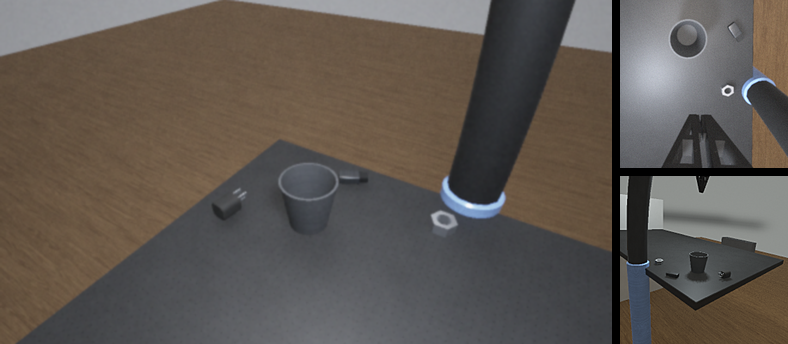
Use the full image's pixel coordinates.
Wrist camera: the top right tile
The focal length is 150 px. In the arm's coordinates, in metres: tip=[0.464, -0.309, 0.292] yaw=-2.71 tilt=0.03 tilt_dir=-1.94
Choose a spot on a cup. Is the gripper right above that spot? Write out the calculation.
Cup: pixel (688, 39)
Going straight down, the gripper lands at: (687, 40)
Offset right in the picture: about 0.000 m
Offset up in the picture: about 0.003 m
Picture right, in the arm's axes = (cos(yaw), sin(yaw)) = (cos(-2.71), sin(-2.71)) = (-0.908, -0.418)
Picture up, in the arm's axes = (-sin(yaw), cos(yaw)) = (0.418, -0.908)
Move = offset right * picture right + offset up * picture up = 0.000 * (-0.908, -0.418) + 0.003 * (0.418, -0.908) = (0.001, -0.003) m
Target = tip + move = (0.464, -0.309) + (0.001, -0.003) = (0.465, -0.312) m
Distance to move = sqrt(0.001^2 + (-0.003)^2) = 0.003 m
Lined up (within 0.02 m)? 0.003 < 0.02, so yes
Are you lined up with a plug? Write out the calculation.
Plug: pixel (736, 31)
Going straight down, the gripper lands at: (687, 40)
Offset right in the picture: about 0.116 m
Offset up in the picture: about 0.023 m
Picture right, in the arm's axes = (cos(yaw), sin(yaw)) = (cos(-2.71), sin(-2.71)) = (-0.908, -0.418)
Picture up, in the arm's axes = (-sin(yaw), cos(yaw)) = (0.418, -0.908)
Move = offset right * picture right + offset up * picture up = 0.116 * (-0.908, -0.418) + 0.023 * (0.418, -0.908) = (-0.096, -0.069) m
Target = tip + move = (0.464, -0.309) + (-0.096, -0.069) = (0.368, -0.378) m
Distance to move = sqrt((-0.096)^2 + (-0.069)^2) = 0.118 m
Lined up (within 0.02 m)? 0.118 >= 0.02, so no
